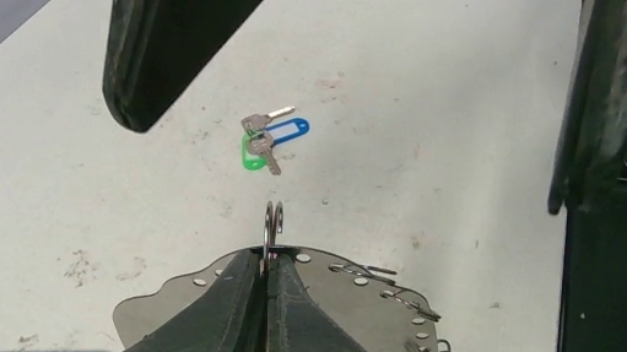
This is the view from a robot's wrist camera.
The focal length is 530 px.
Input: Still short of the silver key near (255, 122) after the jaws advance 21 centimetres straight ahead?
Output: yes
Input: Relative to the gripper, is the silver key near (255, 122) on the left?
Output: yes
